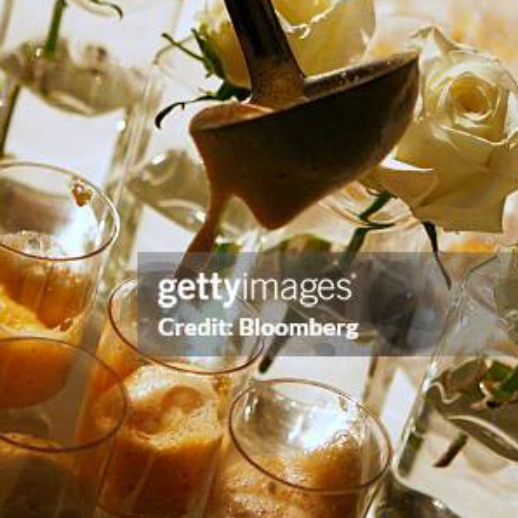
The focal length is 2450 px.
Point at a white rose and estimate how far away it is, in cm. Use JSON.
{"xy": [459, 139], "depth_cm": 83.2}
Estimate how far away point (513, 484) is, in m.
0.864
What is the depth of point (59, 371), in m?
0.801
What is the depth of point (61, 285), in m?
0.831
